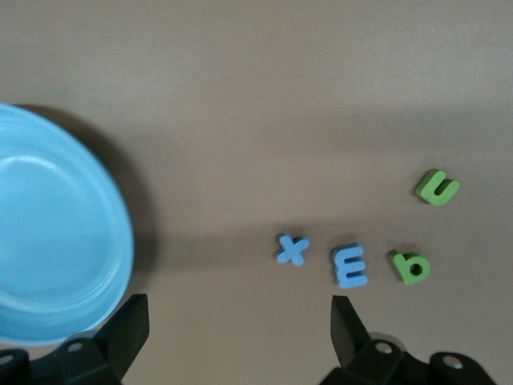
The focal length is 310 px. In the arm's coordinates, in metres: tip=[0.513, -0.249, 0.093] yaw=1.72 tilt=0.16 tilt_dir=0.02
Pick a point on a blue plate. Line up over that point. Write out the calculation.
Blue plate: pixel (66, 238)
Going straight down, the gripper lands at: (248, 241)
Offset right in the picture ~ -0.152 m
Offset up in the picture ~ 0.007 m
Picture right, in the arm's axes = (cos(yaw), sin(yaw)) = (cos(1.72), sin(1.72)) = (-0.149, 0.989)
Picture up, in the arm's axes = (-sin(yaw), cos(yaw)) = (-0.989, -0.149)
Move = offset right * picture right + offset up * picture up = -0.152 * (-0.149, 0.989) + 0.007 * (-0.989, -0.149) = (0.016, -0.151) m
Goal = tip + move = (0.513, -0.249) + (0.016, -0.151) = (0.529, -0.400) m
Length of the move = sqrt(0.016**2 + (-0.151)**2) = 0.152 m
Already lined up (within 0.02 m)? 0.152 >= 0.02, so no
